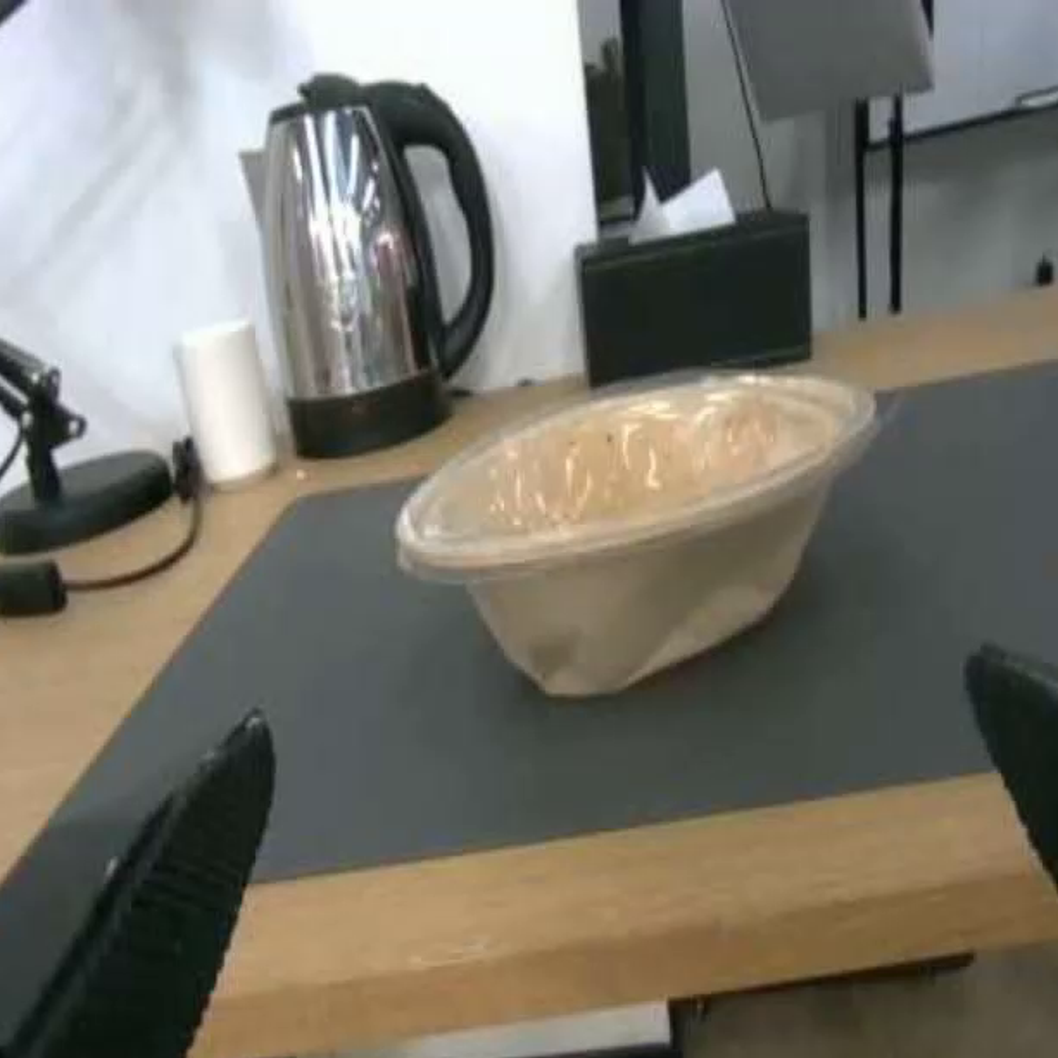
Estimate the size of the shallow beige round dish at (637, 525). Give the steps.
Real size ≈ 16.6 cm
Edge pixels: (475, 600), (874, 417)
Apparent size = √((874 - 475)² + (600 - 417)²) = 439 px
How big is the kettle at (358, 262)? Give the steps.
Real size ≈ 19.7 cm
Edge pixels: (267, 273), (493, 246)
Apparent size = √((493 - 267)² + (273 - 246)²) = 228 px
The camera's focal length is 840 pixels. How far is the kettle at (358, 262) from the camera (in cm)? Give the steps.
Depth = focal length × real size / apparent size = 840 × 19.7 / 228 = 72.6 cm
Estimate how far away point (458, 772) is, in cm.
31.9
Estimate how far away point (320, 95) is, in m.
0.69
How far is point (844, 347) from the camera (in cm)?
75.8
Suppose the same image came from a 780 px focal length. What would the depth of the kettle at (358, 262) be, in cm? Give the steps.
Depth = focal length × real size / apparent size = 780 × 19.7 / 228 = 67.4 cm
